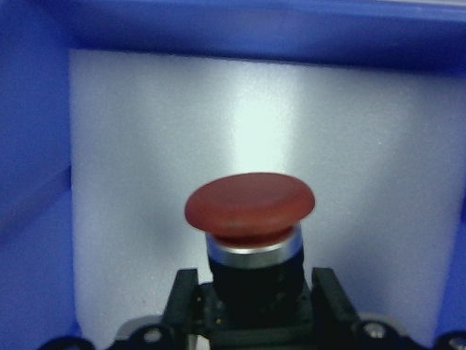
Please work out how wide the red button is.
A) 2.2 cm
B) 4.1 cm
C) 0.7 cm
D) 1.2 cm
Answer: B
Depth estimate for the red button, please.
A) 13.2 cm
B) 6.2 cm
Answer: A
